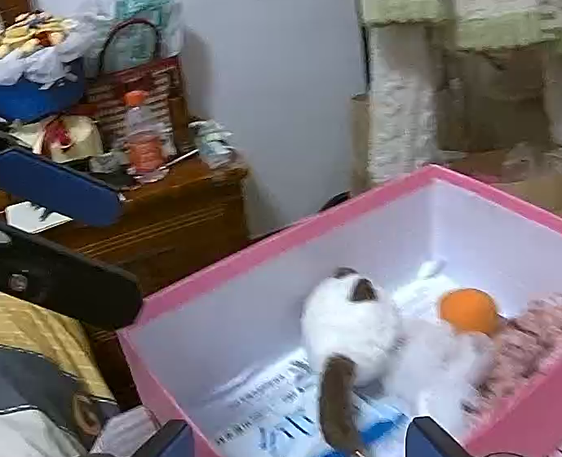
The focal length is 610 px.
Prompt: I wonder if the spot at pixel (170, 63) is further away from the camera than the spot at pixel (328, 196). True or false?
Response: False.

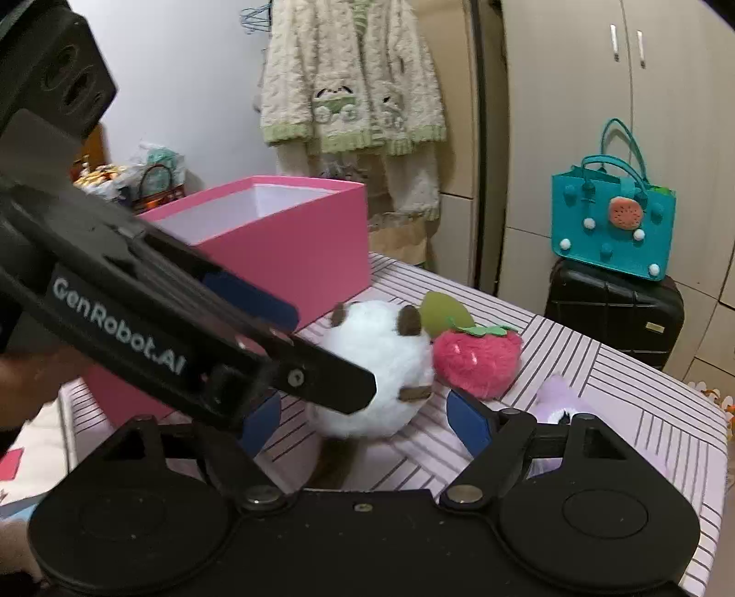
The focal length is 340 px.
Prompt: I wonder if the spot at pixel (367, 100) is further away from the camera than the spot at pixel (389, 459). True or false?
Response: True.

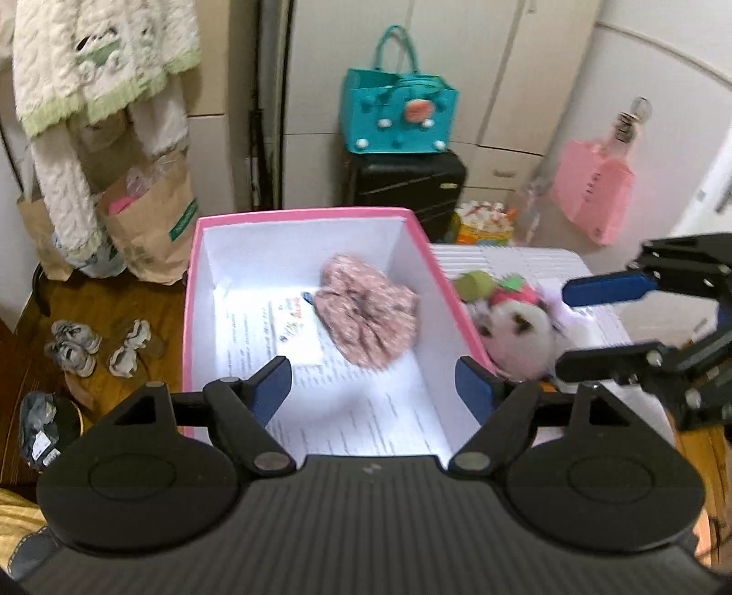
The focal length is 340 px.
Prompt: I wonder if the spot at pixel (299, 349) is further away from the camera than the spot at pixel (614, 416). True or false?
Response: True.

